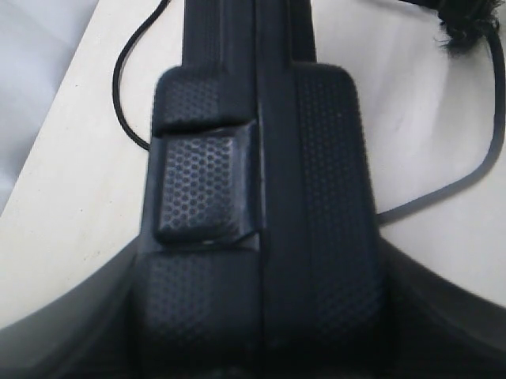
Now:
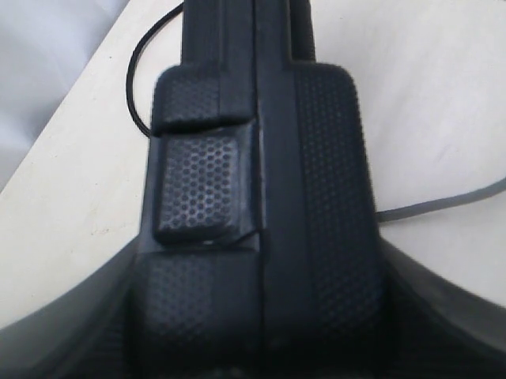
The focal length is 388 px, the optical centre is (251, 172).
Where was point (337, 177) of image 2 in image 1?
moved
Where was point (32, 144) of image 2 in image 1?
[15, 182]
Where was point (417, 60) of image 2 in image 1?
[364, 42]
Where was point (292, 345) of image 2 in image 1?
moved
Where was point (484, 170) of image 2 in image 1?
[437, 136]
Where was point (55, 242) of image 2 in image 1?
[51, 272]
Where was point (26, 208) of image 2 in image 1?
[18, 244]
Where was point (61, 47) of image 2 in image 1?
[27, 84]
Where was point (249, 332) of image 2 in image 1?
moved
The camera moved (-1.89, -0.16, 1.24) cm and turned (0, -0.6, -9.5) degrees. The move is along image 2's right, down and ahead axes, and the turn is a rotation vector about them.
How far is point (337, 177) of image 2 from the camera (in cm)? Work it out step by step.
Match in image 1: it moved, so can't triangulate
Depth ≈ 10.0 cm
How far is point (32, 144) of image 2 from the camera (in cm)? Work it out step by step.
Match in image 1: (15, 182)
Lens distortion: small
With the camera's turn undone = (15, 182) rotated by (0, 0.6, 9.5) degrees = (22, 143)
Shift in x = 22 − 32 = -10 px
Pixels from centre = 22 − 251 = -229 px
Depth = (focal length × move right − pixels from centre × move ahead) ÷ shift = (388 × (-1.89) − (-229) × 1.24) ÷ (-10) = (-733.32 − (-283.96)) ÷ (-10) = -449.36 ÷ (-10) = 44.9 cm
